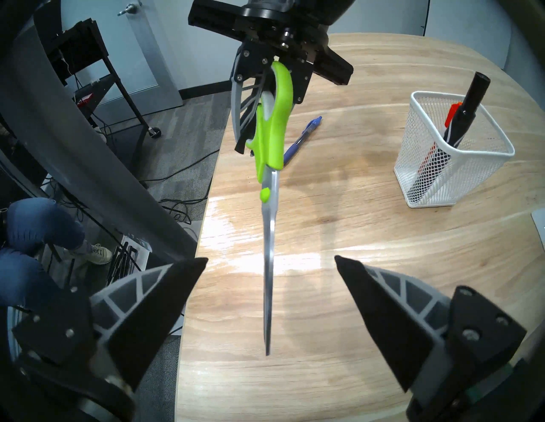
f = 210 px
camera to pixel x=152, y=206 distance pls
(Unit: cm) 49.3cm
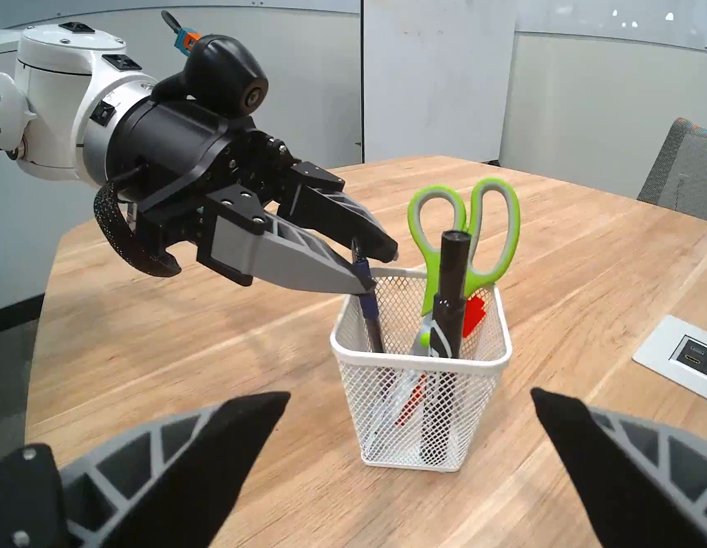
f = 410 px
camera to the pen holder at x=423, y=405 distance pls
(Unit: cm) 21.7cm
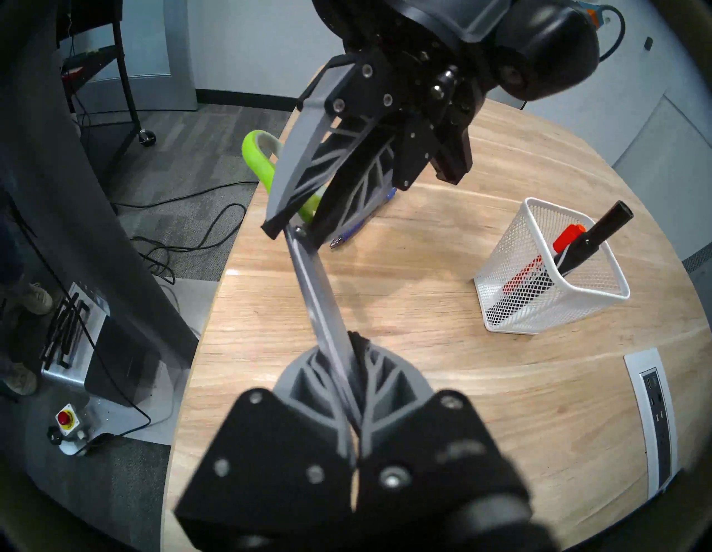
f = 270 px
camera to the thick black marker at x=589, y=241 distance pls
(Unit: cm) 17.3cm
